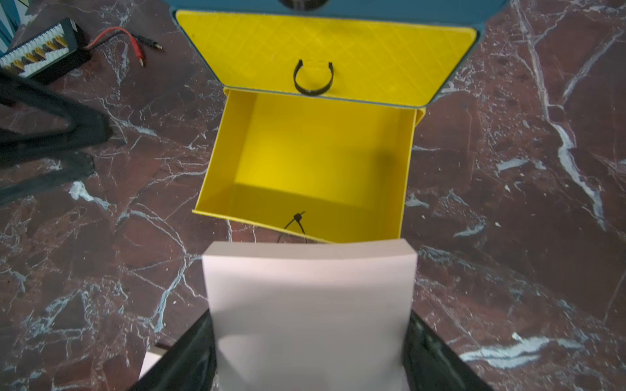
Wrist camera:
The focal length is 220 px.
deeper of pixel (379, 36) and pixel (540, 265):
pixel (540, 265)
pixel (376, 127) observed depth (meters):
0.262
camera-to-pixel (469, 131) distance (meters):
0.257
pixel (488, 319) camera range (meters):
0.218
